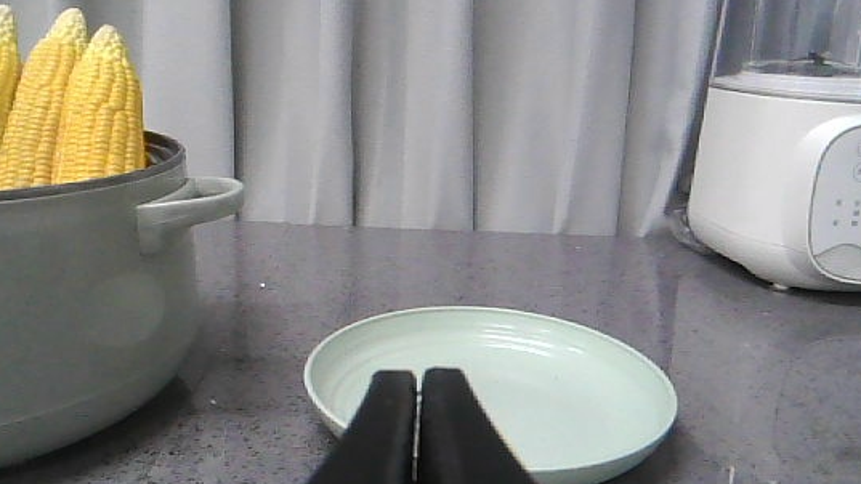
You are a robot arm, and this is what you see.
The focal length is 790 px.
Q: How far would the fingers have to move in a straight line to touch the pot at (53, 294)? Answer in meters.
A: 0.273m
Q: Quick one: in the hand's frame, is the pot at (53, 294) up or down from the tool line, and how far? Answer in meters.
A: 0.078m down
